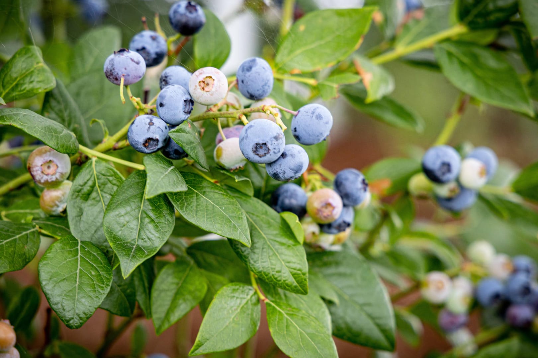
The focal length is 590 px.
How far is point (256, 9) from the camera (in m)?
0.246
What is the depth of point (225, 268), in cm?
24.5
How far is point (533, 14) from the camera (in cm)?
28.4
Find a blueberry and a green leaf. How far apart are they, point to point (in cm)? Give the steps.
Blueberry: pixel (262, 142), depth ≈ 19.4 cm
Green leaf: pixel (137, 222), depth ≈ 19.5 cm
Difference in the image plane ≈ 4.9 cm
Depth difference = 19.5 − 19.4 = 0.1 cm
Total distance = √(difference in the image plane² + depth difference²) = √(4.9² + 0.1²) = 4.9 cm
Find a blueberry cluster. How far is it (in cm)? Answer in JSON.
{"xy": [325, 207], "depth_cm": 23.3}
